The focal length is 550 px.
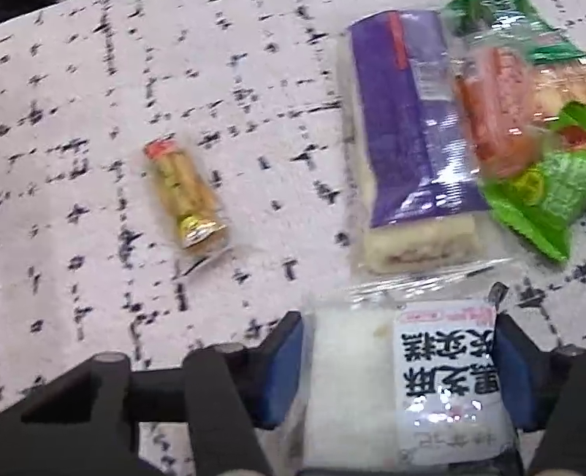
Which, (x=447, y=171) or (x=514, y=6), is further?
(x=514, y=6)

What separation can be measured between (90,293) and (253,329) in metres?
0.064

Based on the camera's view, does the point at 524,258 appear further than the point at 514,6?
No

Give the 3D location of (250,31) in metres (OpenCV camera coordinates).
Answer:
(-0.024, -0.100, 0.254)

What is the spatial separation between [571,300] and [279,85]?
0.514 feet

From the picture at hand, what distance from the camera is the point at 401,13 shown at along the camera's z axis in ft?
0.711

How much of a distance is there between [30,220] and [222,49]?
12.1 centimetres

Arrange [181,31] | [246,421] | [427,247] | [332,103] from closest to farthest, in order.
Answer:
1. [246,421]
2. [427,247]
3. [332,103]
4. [181,31]

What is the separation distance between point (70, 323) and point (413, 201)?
0.132 meters

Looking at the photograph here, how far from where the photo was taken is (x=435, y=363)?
0.132 metres

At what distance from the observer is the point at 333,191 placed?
21.1 centimetres

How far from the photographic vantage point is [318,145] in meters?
0.222

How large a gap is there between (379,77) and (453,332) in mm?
112

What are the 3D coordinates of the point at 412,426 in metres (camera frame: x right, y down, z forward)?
(0.027, 0.046, 0.124)

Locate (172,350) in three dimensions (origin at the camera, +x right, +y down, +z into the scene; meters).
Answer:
(-0.043, 0.039, 0.184)

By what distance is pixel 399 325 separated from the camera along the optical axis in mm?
141

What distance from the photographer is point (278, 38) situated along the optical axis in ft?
0.829

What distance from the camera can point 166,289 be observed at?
0.196 m

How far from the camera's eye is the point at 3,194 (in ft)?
0.731

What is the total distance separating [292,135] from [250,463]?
173 millimetres

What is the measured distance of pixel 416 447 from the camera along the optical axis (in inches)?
4.78

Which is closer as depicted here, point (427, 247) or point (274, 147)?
point (427, 247)

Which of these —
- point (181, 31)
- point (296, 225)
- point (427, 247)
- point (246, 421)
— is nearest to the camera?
point (246, 421)
